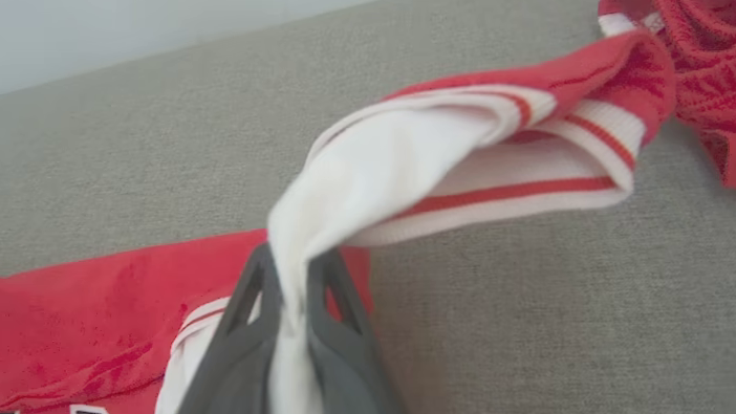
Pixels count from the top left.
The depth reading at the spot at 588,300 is 8 in.
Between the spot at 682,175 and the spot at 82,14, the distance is 24 in.
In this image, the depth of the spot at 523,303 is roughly 8 in.
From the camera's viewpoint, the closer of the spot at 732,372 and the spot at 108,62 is the spot at 732,372.
